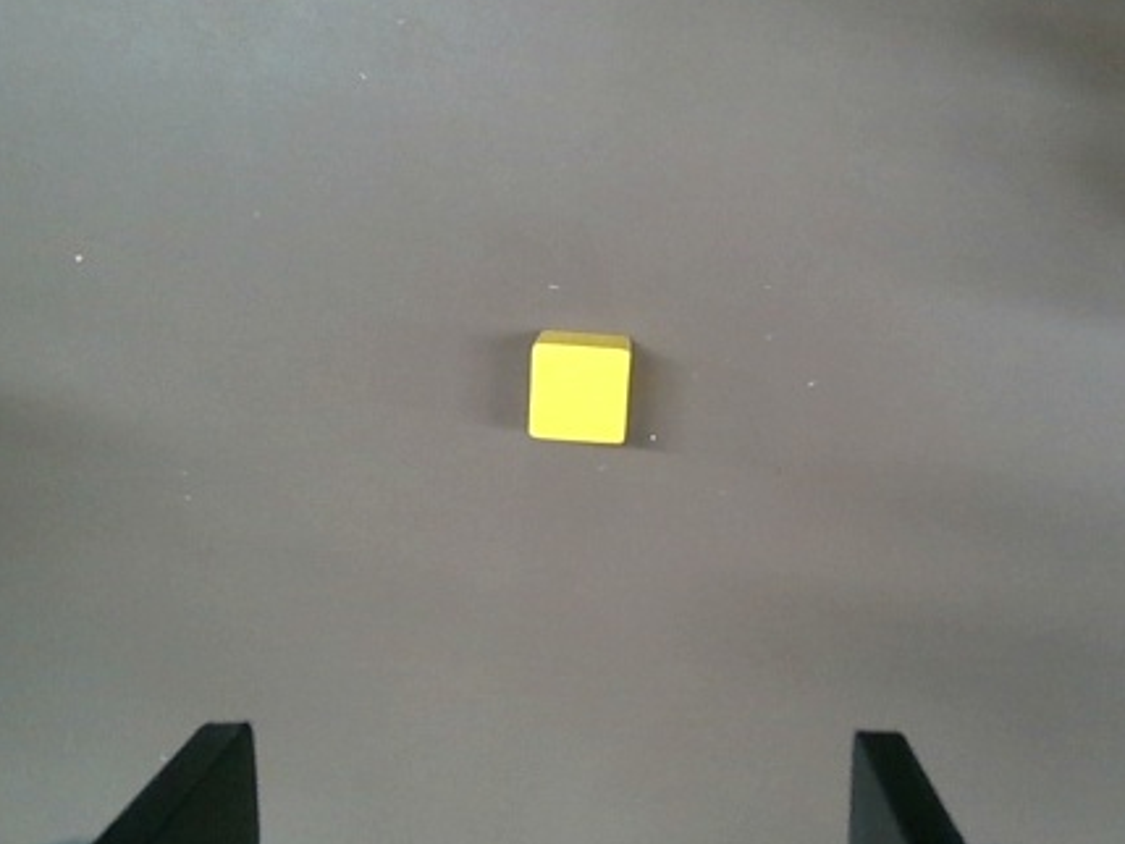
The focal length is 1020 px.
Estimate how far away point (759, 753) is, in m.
0.608
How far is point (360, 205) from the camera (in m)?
0.552
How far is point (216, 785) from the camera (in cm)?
13.7
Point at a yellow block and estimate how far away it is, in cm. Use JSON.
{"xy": [580, 370], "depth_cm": 51.6}
